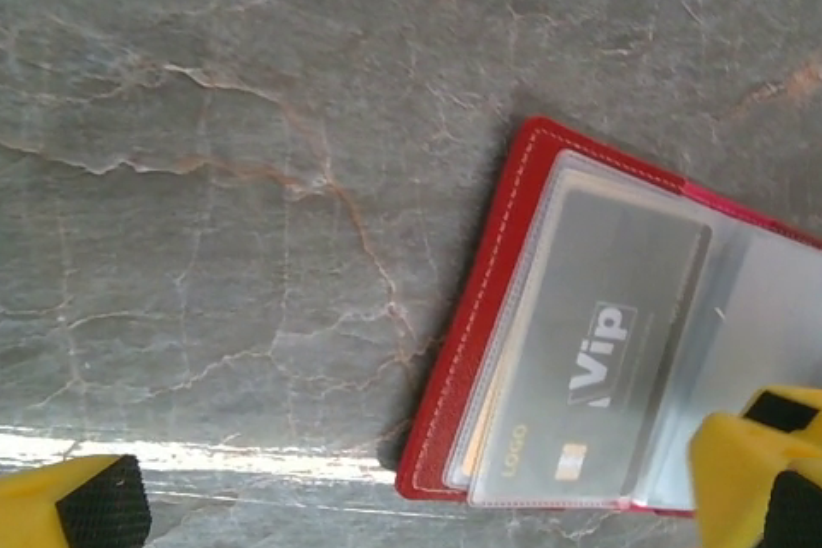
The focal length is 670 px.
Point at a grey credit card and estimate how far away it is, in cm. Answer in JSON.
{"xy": [587, 345], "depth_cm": 18.6}
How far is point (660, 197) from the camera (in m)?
0.187
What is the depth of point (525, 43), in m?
0.168
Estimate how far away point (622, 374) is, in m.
0.194
